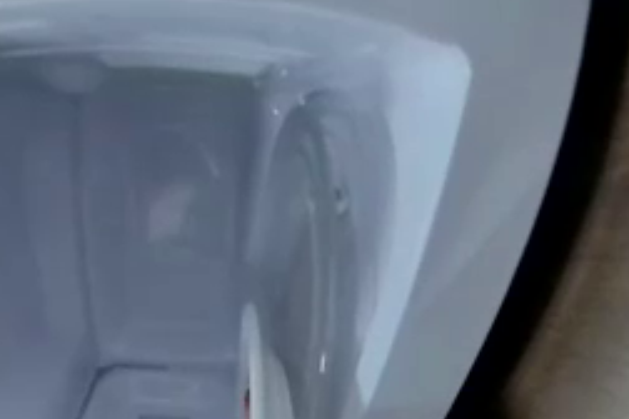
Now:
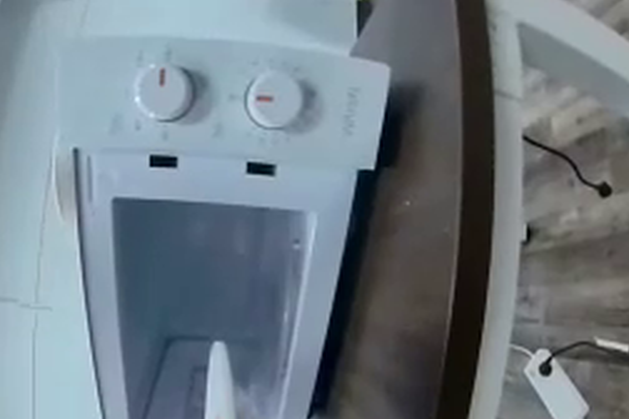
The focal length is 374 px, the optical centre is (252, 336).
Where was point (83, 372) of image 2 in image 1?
hidden
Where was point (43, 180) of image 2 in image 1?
hidden
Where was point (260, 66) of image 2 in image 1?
out of view
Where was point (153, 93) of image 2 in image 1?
out of view
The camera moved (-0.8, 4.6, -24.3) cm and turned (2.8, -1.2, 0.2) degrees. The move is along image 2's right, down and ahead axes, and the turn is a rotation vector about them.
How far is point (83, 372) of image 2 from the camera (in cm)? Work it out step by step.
Match in image 1: hidden, so can't triangulate
Depth ≈ 225.8 cm
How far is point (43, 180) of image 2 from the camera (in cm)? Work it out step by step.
Match in image 1: hidden, so can't triangulate
Depth ≈ 215.2 cm
